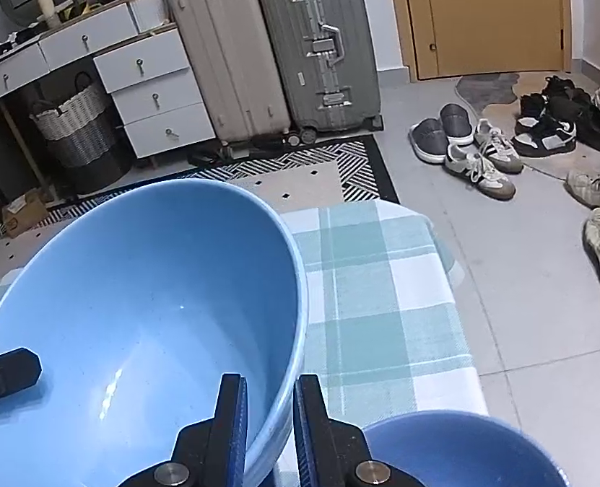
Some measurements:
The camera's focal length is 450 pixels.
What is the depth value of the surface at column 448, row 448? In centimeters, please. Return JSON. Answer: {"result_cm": 23.6}
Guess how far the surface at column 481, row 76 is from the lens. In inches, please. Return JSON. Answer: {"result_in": 75.6}
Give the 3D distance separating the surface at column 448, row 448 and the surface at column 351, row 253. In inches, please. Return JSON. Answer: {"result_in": 10.5}
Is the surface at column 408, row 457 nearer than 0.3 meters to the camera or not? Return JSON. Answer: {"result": true}
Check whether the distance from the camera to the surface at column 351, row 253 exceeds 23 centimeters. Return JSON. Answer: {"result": true}
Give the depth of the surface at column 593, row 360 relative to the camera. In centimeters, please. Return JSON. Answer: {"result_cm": 74.7}
